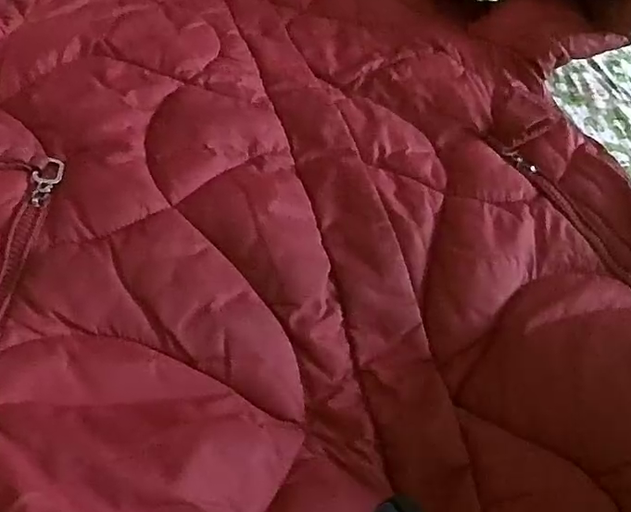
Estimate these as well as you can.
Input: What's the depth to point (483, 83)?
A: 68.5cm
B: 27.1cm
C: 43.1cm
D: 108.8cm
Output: C
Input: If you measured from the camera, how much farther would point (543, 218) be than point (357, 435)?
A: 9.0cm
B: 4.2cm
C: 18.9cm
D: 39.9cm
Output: A
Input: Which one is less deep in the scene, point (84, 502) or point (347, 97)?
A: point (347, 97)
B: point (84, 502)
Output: B
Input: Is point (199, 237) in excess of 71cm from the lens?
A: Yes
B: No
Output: B
